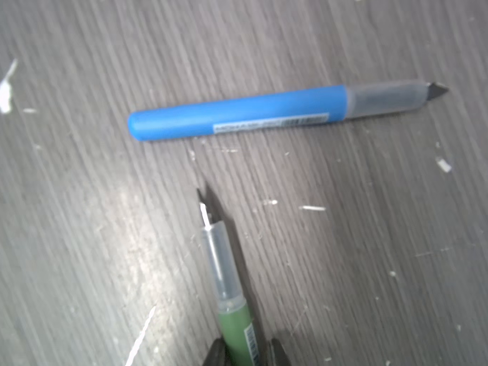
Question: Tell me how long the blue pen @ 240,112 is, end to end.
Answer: 124 millimetres.

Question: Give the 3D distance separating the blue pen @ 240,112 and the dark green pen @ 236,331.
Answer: 76 millimetres.

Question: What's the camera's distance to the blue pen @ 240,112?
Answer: 86 millimetres.

